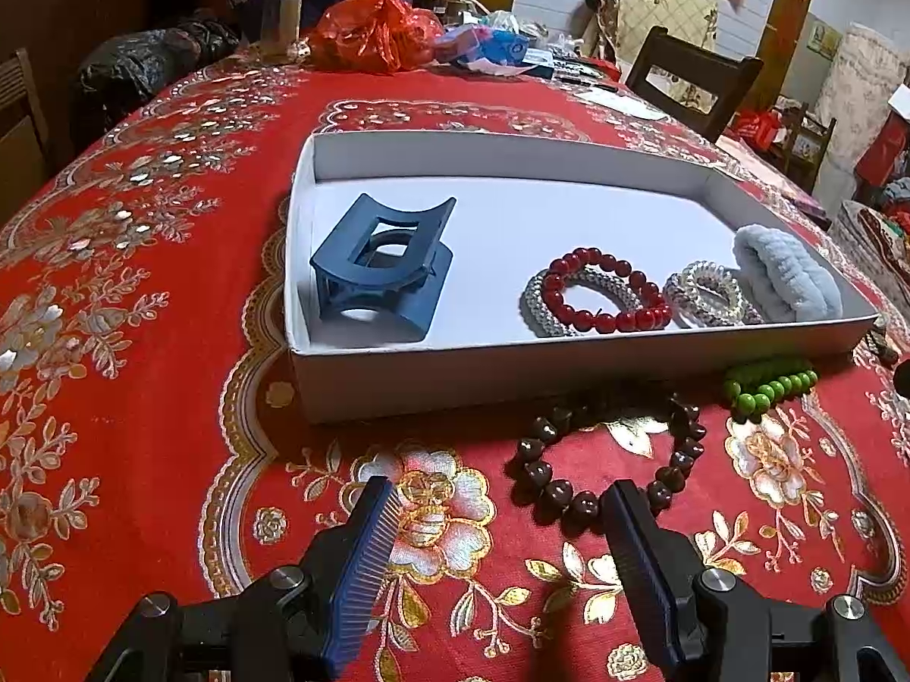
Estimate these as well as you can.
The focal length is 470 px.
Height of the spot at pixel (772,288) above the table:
0.02 metres
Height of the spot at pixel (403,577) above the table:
0.00 metres
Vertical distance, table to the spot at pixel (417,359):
0.03 metres
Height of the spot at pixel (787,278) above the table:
0.03 metres
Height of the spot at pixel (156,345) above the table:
0.00 metres
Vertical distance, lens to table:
0.13 metres
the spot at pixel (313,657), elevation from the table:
0.05 metres
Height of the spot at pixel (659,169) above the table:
0.02 metres
